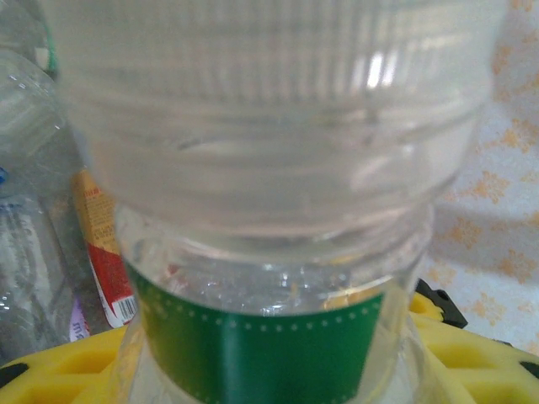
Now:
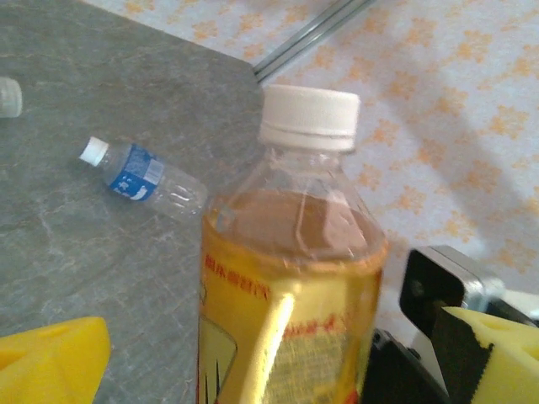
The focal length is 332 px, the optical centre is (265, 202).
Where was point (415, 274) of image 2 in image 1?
moved
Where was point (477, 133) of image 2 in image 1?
out of view
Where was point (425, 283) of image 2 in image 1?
moved
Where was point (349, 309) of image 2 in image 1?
moved
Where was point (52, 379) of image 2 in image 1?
on the gripper
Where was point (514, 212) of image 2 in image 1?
out of view
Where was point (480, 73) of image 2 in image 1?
out of view
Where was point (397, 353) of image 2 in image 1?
moved
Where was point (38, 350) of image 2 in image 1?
on the gripper
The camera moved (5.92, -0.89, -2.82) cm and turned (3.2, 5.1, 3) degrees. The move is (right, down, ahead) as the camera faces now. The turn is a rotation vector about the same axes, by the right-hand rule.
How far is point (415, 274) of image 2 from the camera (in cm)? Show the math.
In image 1: it moved, so can't triangulate
Estimated depth: about 17.9 cm
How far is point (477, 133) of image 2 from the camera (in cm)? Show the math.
In image 1: out of view, so can't triangulate
Estimated depth: about 56.2 cm
